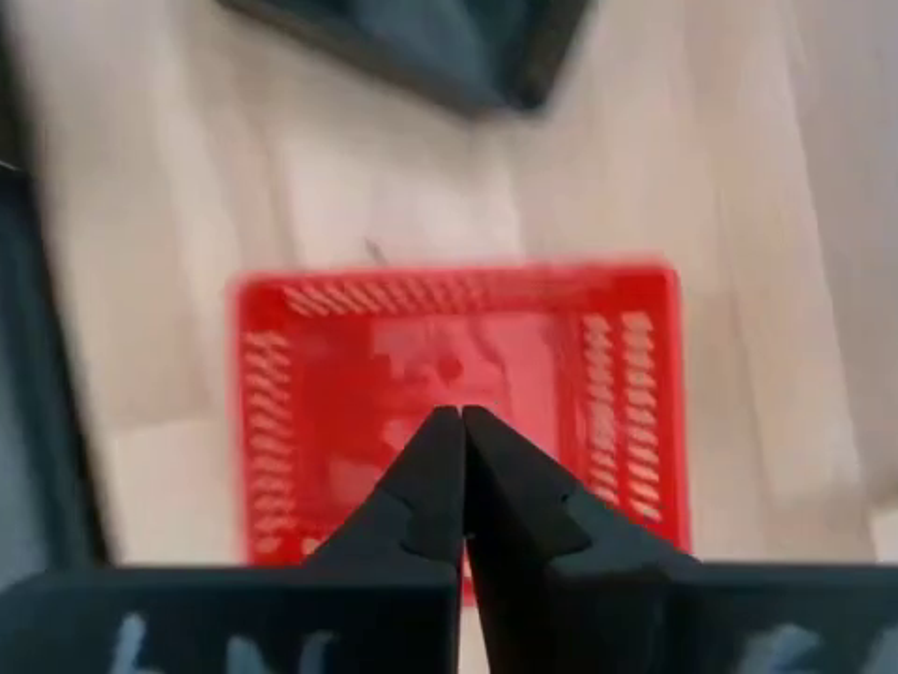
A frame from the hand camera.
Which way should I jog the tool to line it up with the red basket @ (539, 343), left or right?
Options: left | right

right

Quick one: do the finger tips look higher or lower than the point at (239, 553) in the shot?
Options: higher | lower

higher

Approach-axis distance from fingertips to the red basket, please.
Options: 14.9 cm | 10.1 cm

14.9 cm

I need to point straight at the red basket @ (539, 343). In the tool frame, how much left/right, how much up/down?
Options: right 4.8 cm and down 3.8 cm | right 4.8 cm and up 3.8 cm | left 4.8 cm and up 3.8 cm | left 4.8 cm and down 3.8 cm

right 4.8 cm and down 3.8 cm

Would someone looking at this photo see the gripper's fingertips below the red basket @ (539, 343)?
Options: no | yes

yes

